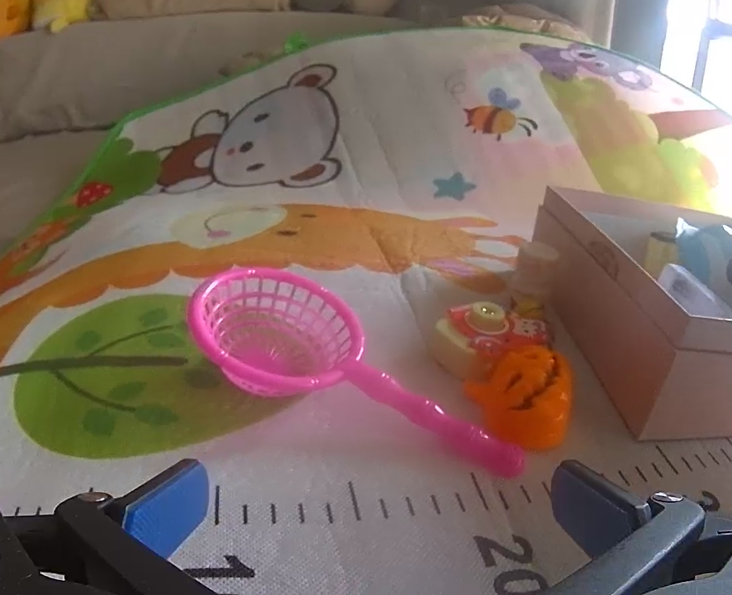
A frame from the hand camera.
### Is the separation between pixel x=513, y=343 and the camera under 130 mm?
nope

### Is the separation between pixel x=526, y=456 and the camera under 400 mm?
yep

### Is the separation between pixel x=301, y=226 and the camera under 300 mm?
nope

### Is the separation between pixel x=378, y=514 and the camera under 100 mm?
nope

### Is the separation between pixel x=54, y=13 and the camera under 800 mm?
nope

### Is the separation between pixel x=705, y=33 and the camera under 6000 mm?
yep

